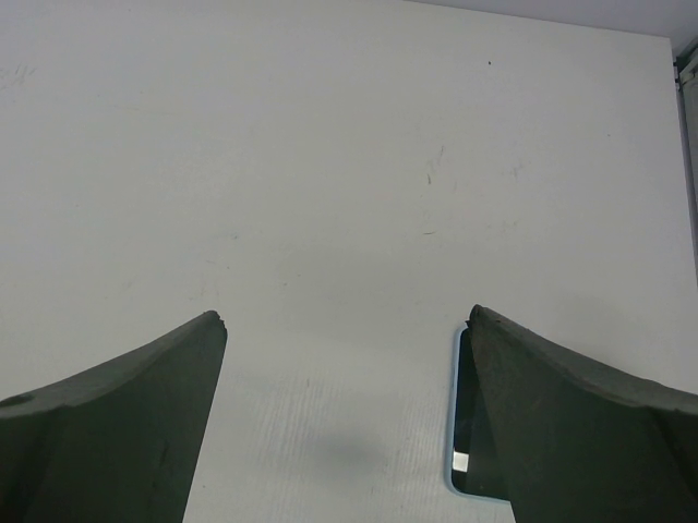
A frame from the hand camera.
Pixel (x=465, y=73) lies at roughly 54 cm from the camera.
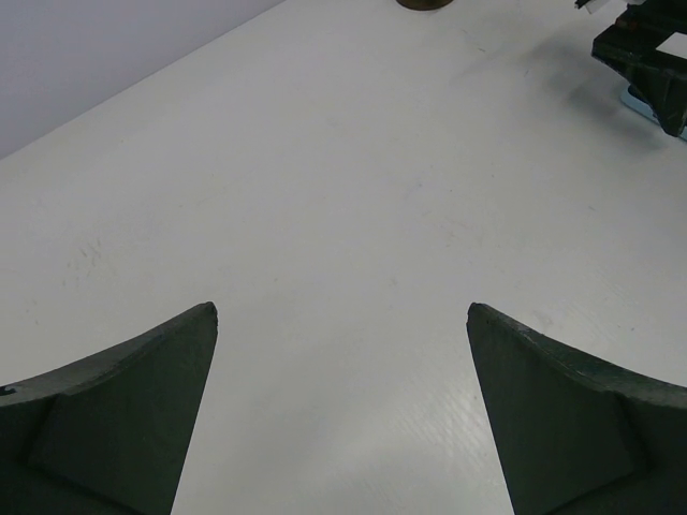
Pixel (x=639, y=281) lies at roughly 38 cm from the camera.
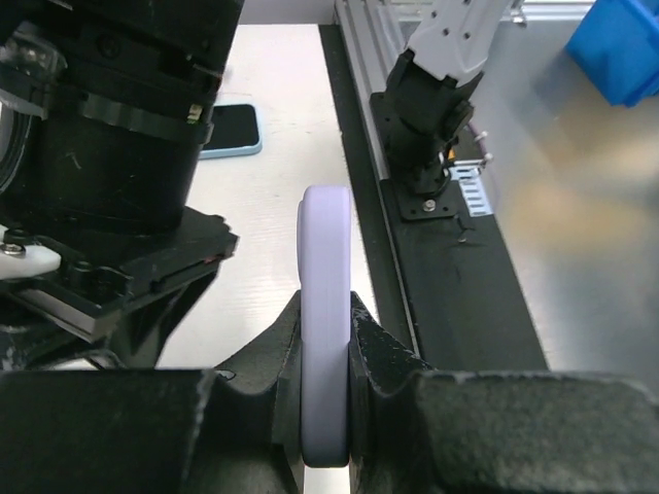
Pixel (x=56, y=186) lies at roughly 11 cm from the camera.
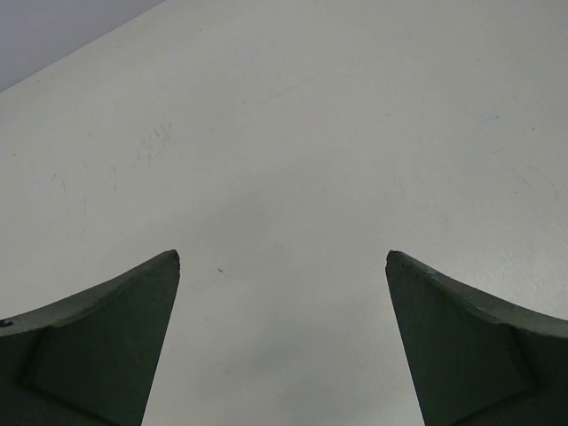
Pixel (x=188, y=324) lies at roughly 35 cm from the camera.
